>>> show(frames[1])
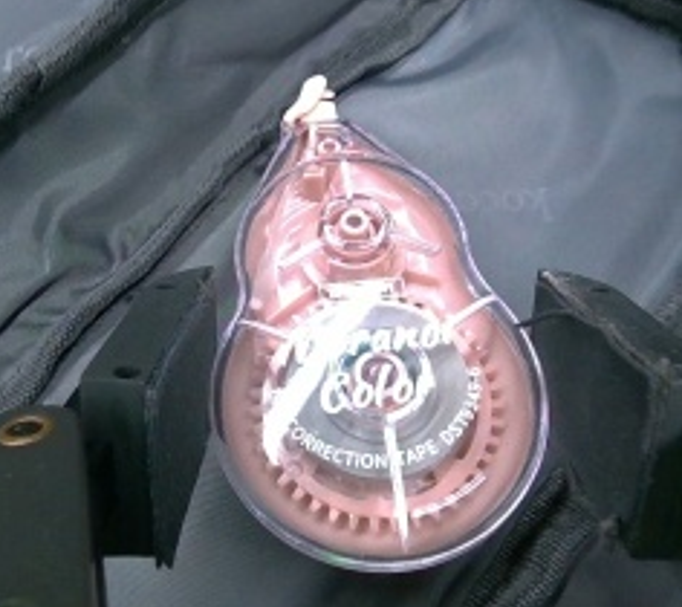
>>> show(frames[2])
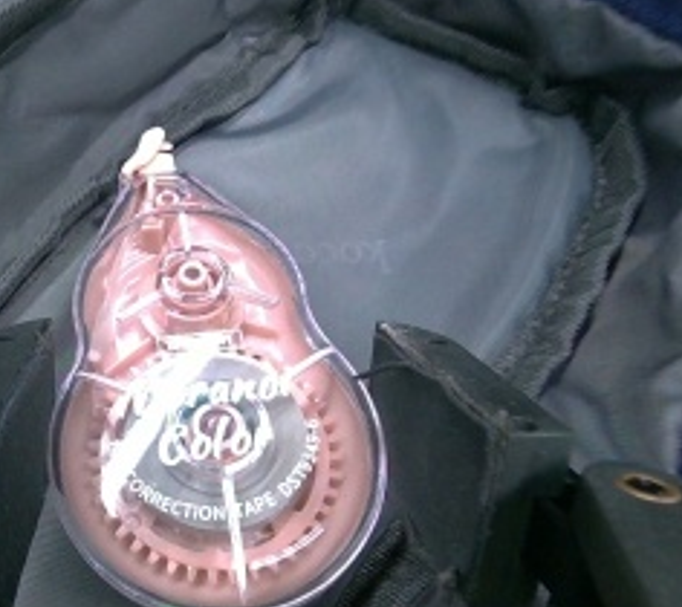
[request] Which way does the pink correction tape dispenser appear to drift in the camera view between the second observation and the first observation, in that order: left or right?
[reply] right
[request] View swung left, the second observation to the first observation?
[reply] yes
